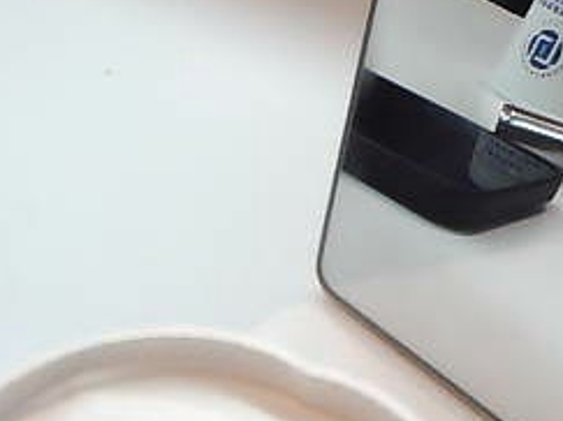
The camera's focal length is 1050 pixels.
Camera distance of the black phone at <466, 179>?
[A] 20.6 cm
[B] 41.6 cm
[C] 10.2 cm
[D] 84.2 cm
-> [A]
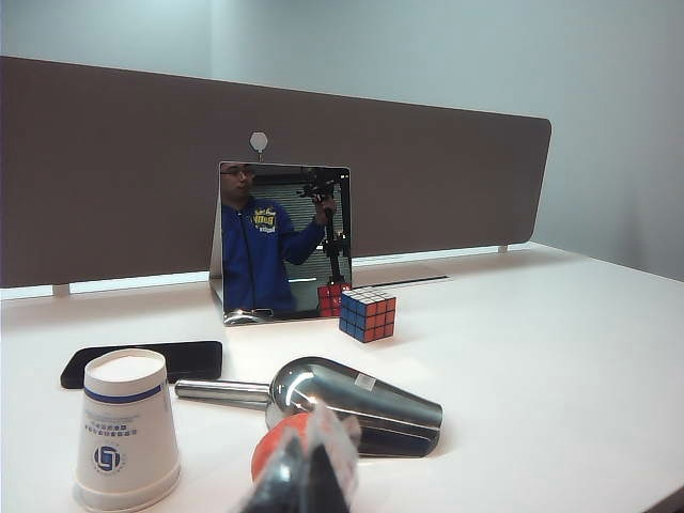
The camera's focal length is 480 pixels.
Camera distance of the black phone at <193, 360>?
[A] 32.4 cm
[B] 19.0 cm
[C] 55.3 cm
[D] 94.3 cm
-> [C]
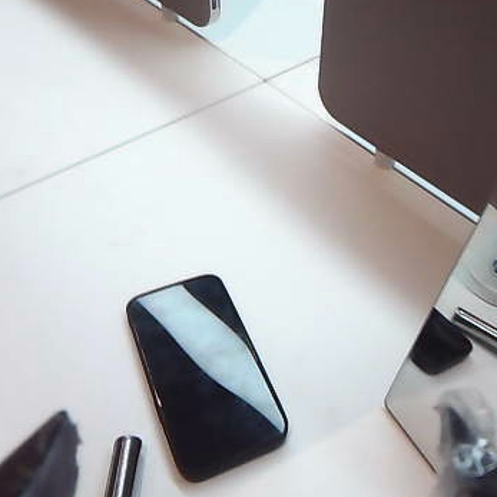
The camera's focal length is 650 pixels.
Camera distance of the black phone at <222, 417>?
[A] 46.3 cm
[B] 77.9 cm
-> [A]
